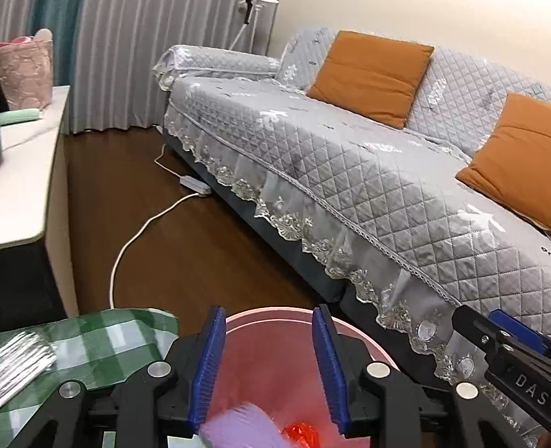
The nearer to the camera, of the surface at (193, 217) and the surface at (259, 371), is the surface at (259, 371).
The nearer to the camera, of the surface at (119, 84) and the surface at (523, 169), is the surface at (523, 169).
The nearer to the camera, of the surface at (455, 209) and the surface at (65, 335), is the surface at (65, 335).
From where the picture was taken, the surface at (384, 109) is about 42.7 inches away.
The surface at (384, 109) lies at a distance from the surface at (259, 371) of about 41.7 inches.
